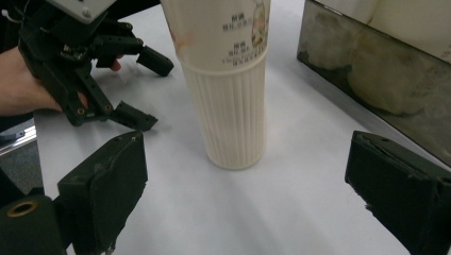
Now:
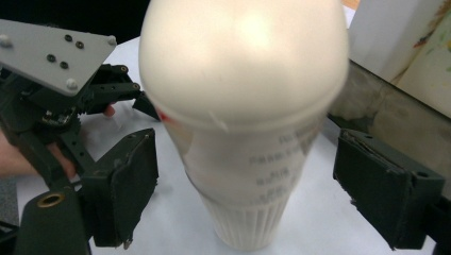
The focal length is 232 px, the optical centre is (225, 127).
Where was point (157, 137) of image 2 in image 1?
[159, 89]
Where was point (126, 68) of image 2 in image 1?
[130, 25]
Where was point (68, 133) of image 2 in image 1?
[82, 68]
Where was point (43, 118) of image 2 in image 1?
[61, 52]
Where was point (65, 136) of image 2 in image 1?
[79, 71]
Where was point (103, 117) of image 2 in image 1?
[110, 73]
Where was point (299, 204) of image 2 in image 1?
[282, 136]
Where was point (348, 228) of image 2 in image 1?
[324, 153]
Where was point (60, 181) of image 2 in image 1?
[75, 103]
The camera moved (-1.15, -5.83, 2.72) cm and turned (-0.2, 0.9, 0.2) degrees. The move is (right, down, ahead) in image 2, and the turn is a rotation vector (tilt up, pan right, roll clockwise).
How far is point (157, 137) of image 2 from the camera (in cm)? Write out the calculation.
Same point in image 1: (159, 89)
Lens distortion: small
With the camera's turn undone = (159, 89) rotated by (0.2, -0.9, -0.2) degrees = (155, 88)
Parallax in y = 88 − 137 = -49 px
Pixels from centre = 88 − 127 = -39 px
Depth = (focal length × move down − pixels from centre × move ahead) ÷ parallax = (232 × (-5.83) − (-39) × 2.72) ÷ (-49) = (-1352.56 − (-106.08)) ÷ (-49) = -1246.48 ÷ (-49) = 25.4 cm
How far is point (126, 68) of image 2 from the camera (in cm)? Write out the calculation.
Same point in image 1: (130, 25)
Lens distortion: small
With the camera's turn undone = (130, 25) rotated by (0.2, -0.9, -0.2) degrees = (125, 24)
Parallax in y = 24 − 68 = -44 px
Pixels from centre = 24 − 127 = -103 px
Depth = (focal length × move down − pixels from centre × move ahead) ÷ parallax = (232 × (-5.83) − (-103) × 2.72) ÷ (-44) = (-1352.56 − (-280.16)) ÷ (-44) = -1072.4 ÷ (-44) = 24.4 cm
